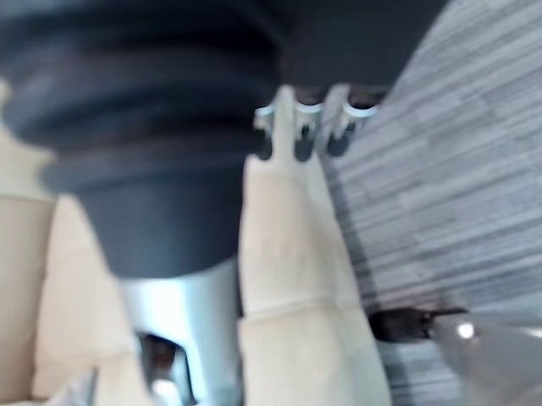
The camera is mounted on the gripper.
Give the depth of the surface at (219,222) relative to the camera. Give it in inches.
~2.3 in
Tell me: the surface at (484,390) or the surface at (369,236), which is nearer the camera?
the surface at (484,390)
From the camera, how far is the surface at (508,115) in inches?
~20.6 in
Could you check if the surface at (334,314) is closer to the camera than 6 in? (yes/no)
no
